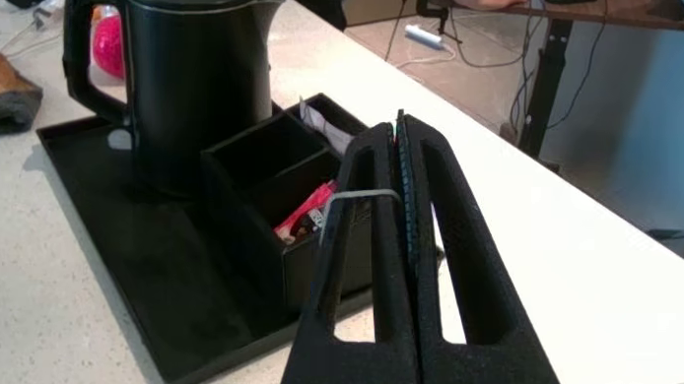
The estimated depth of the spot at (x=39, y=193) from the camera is 23.6 inches.
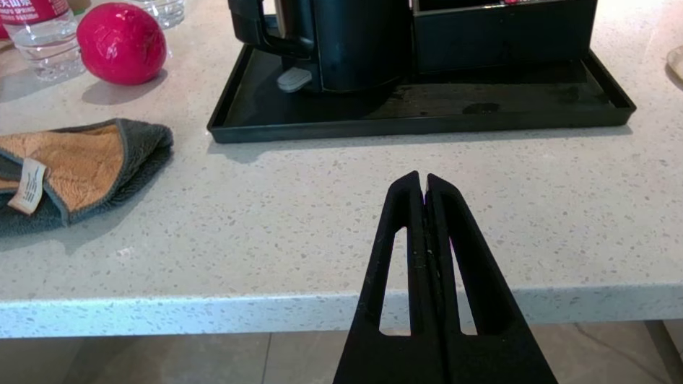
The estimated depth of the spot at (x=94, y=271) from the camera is 13.1 inches.
